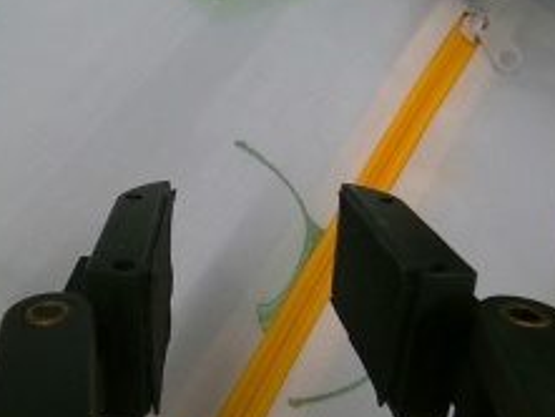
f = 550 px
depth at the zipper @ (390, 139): 0.177 m
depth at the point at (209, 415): 0.128 m
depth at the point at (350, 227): 0.096 m
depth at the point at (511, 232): 0.175 m
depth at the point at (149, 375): 0.077 m
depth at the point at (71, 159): 0.145 m
